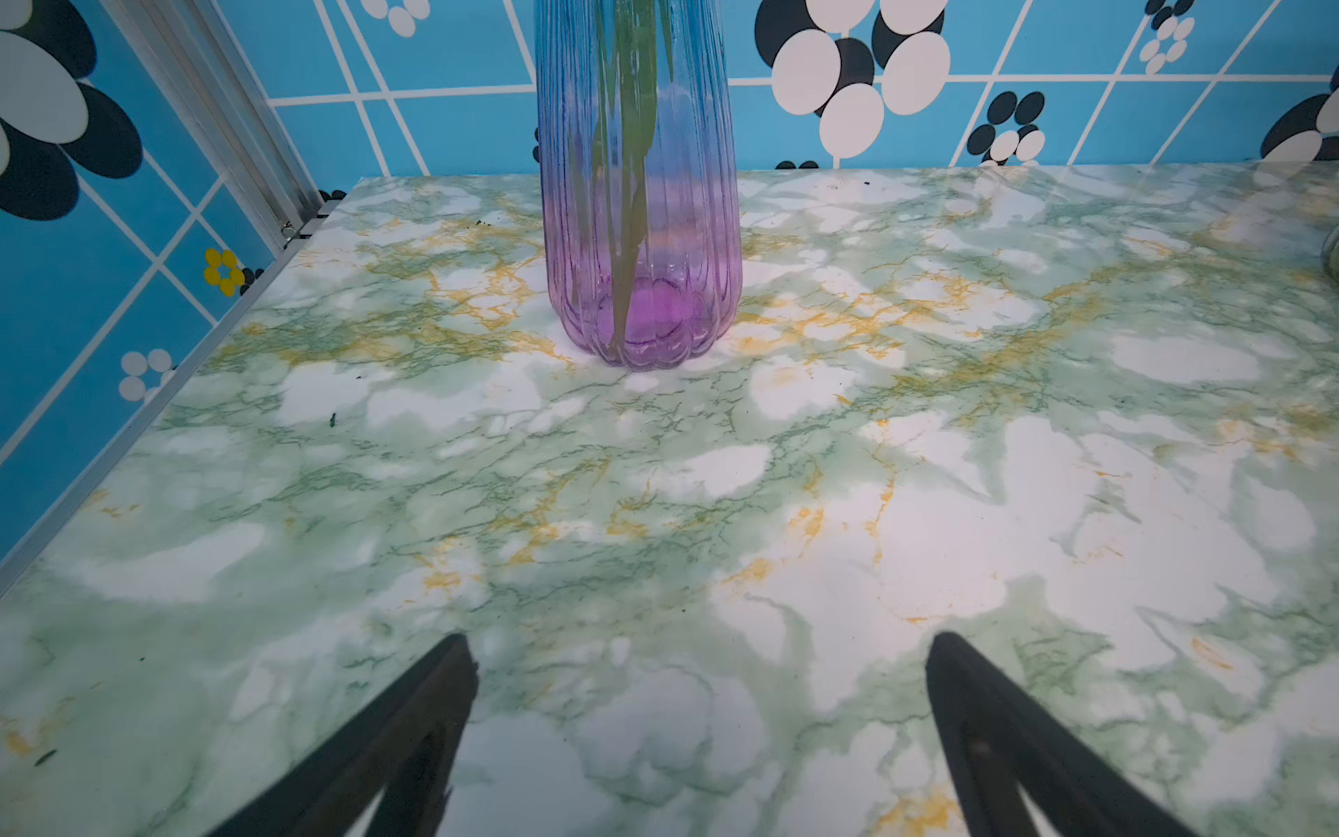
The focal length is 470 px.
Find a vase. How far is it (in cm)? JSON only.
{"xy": [634, 97], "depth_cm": 18.8}
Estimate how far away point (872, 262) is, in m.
0.332
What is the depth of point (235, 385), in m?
0.243
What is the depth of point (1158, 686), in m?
0.163
